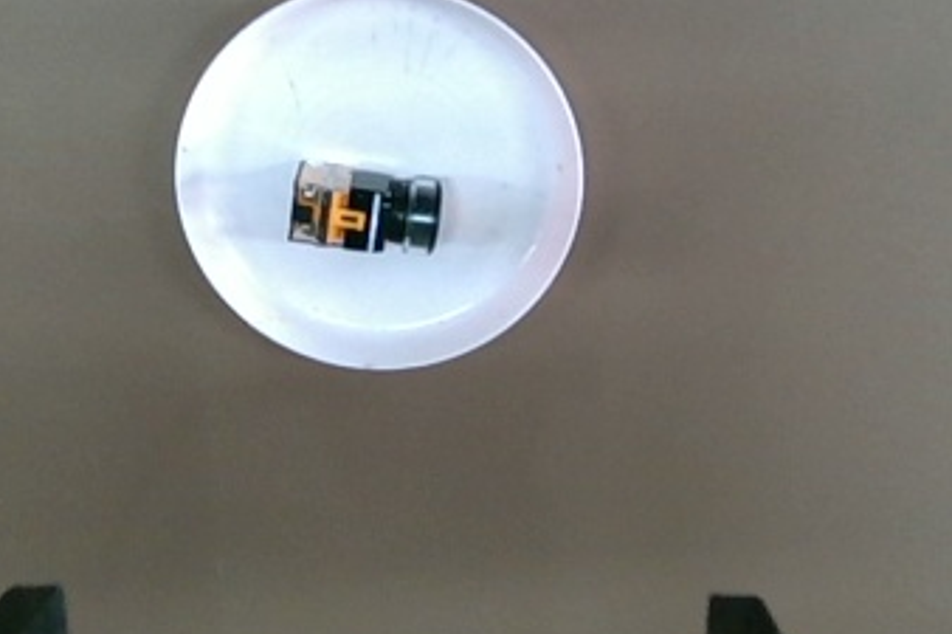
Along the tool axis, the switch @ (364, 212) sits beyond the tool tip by 32.3 cm.
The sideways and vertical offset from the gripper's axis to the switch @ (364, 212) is 3.2 cm to the left and 2.8 cm up.
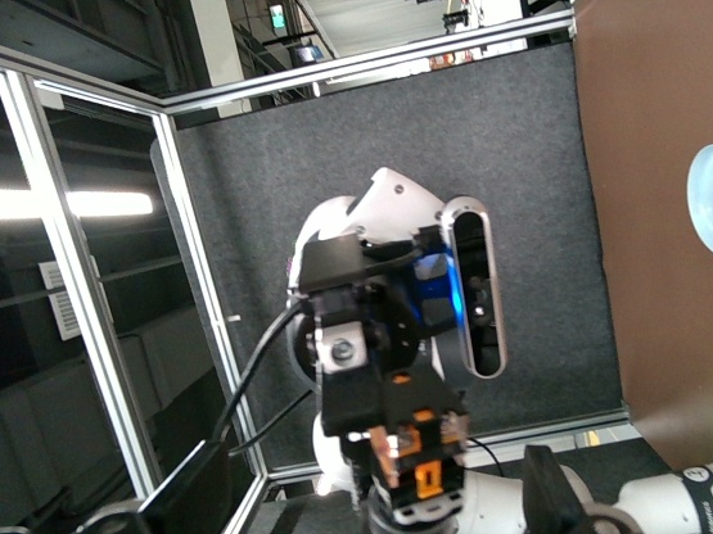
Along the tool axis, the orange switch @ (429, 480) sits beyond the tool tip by 1.2 cm.
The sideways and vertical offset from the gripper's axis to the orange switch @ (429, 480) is 1.6 cm to the right and 1.6 cm down.
